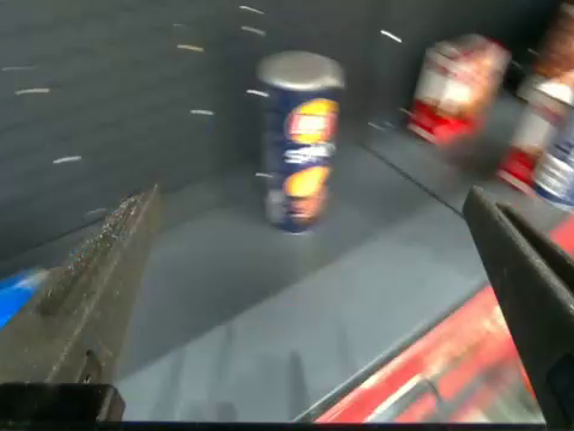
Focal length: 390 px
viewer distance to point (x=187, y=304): 42.3 cm
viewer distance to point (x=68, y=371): 7.1 cm
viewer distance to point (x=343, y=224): 50.5 cm
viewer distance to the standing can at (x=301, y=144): 41.4 cm
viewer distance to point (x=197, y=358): 38.1 cm
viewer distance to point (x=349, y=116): 59.4 cm
